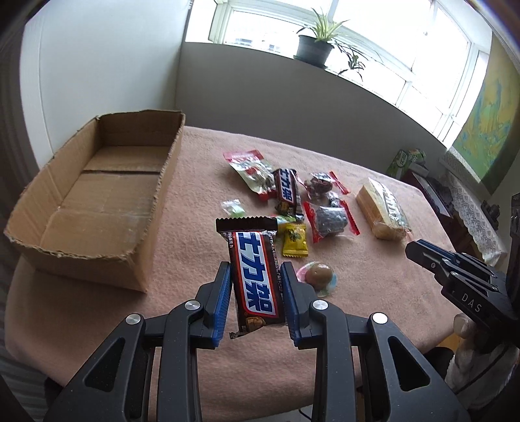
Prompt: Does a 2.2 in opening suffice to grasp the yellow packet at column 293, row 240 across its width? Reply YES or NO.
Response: YES.

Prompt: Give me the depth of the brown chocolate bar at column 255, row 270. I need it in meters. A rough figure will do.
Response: 0.11 m.

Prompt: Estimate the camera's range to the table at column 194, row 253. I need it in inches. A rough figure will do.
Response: 7 in.

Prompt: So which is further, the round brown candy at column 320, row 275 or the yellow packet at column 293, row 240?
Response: The yellow packet.

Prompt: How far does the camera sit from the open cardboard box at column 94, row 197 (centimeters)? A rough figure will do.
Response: 19 cm.

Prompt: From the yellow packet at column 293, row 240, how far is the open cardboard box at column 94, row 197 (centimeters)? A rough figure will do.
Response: 25 cm.

